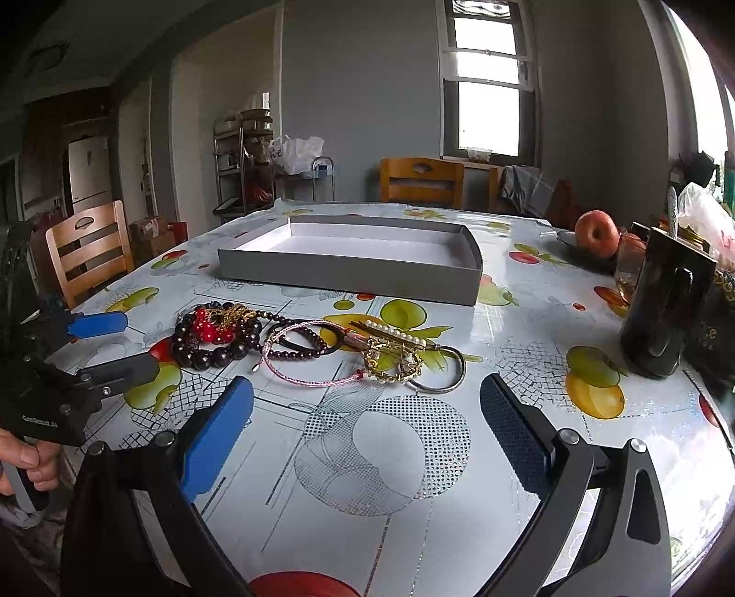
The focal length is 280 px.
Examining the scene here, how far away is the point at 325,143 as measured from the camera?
1398 millimetres

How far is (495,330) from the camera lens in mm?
222

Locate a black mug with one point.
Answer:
(662,312)

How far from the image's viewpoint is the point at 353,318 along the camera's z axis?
24.5cm

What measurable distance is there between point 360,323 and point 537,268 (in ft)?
0.962

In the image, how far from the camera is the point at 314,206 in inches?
29.48

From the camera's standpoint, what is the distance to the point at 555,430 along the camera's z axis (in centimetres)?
6.7

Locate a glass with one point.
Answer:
[627,273]

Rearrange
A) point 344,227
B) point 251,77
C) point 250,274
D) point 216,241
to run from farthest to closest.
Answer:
1. point 251,77
2. point 216,241
3. point 344,227
4. point 250,274

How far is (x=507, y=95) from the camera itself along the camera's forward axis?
42.55 inches

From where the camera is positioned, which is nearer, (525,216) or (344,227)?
(344,227)

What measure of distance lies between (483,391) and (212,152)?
2945 mm

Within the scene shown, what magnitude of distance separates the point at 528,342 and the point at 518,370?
1.58 inches

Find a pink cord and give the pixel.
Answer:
[313, 372]

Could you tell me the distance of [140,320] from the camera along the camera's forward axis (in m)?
0.238

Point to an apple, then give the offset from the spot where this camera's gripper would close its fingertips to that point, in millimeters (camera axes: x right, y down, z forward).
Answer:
(597, 237), offset (391, -145, 215)

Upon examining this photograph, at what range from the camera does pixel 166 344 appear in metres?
0.205

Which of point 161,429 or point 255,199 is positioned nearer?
point 161,429

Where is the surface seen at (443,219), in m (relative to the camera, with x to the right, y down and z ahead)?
(0.179, -0.185, 0.603)

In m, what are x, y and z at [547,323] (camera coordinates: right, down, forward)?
(0.176, 0.021, 0.228)

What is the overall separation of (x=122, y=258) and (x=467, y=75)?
1.967 metres

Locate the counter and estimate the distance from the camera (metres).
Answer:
[490,528], 0.085 metres
